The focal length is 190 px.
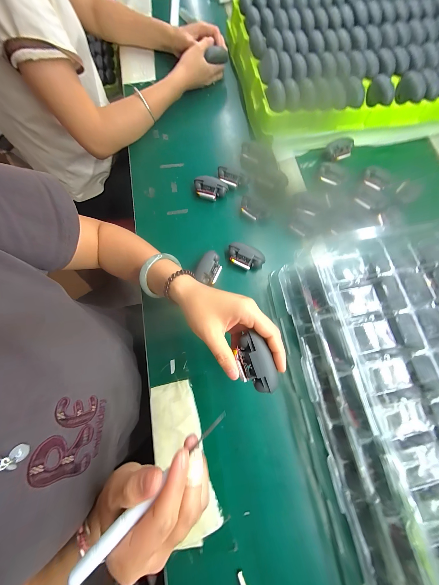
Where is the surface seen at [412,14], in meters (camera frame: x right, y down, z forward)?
(0.411, -0.591, 0.411)

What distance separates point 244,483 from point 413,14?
0.947 m

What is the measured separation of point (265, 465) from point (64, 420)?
25.8cm

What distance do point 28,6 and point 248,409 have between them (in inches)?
24.19

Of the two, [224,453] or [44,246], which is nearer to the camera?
[44,246]

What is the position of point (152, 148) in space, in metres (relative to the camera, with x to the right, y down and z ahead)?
(-0.142, -0.306, 0.412)

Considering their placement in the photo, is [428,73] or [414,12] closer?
[428,73]

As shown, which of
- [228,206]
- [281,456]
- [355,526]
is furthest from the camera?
[228,206]

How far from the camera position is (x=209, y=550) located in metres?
0.243

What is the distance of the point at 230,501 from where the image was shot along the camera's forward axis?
10.07 inches

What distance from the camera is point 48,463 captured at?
0.543ft

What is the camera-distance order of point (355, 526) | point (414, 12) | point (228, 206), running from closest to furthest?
1. point (355, 526)
2. point (228, 206)
3. point (414, 12)

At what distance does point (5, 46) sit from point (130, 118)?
0.544ft

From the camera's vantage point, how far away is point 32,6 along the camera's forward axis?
0.249 m

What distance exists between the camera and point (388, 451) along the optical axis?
0.655ft

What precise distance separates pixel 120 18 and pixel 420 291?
816 mm

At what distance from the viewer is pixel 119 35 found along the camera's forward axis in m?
0.477

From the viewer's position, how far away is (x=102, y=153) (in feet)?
1.286

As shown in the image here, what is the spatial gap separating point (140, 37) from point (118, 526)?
85.5 cm

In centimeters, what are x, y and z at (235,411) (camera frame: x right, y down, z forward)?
(2.4, 17.7, 28.7)

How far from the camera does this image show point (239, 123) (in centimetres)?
41.8

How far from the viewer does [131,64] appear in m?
0.527
